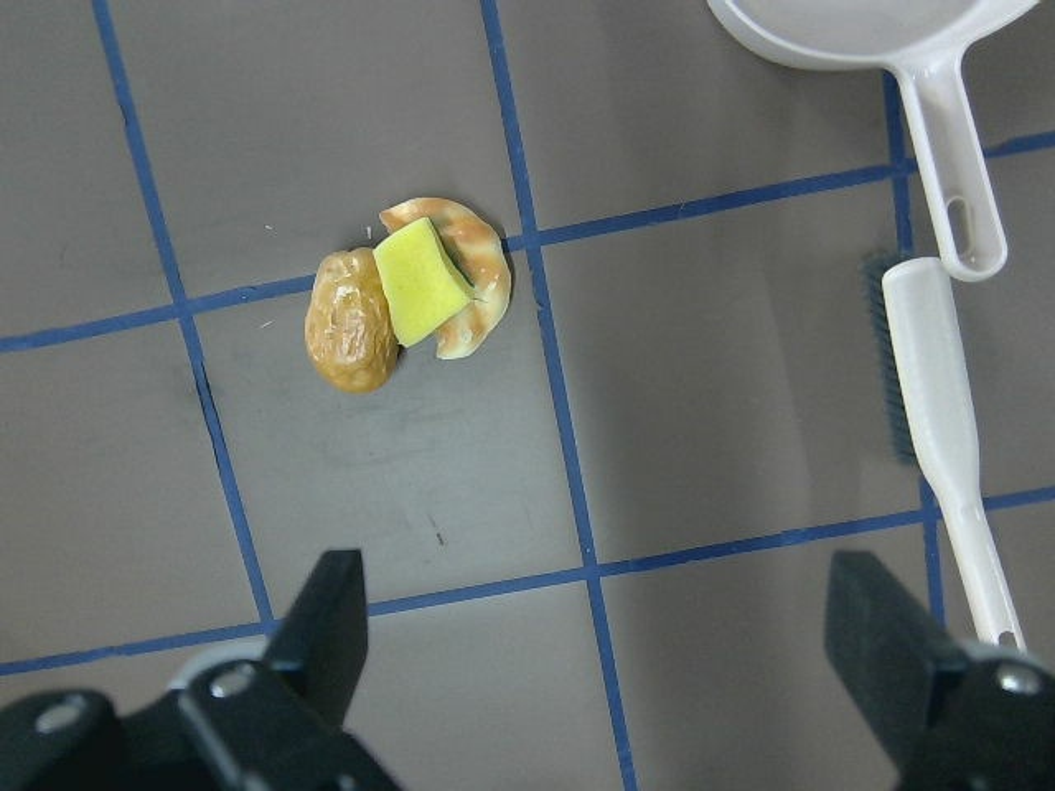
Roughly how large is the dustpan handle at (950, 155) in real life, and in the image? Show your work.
True span: about 13.4 cm
Opposite edges: (926, 54), (979, 279)
Apparent span = sqrt((979 - 926)^2 + (279 - 54)^2) = 231 px
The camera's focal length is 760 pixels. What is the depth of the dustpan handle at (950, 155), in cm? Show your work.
Depth = focal length * true span / apparent span = 760 * 13.4 / 231 = 44.1 cm
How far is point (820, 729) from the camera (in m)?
0.536
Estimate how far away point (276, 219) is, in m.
0.493
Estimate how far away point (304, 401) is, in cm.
51.4
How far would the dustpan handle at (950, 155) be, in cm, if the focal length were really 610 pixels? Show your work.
Depth = focal length * true span / apparent span = 610 * 13.4 / 231 = 35.4 cm
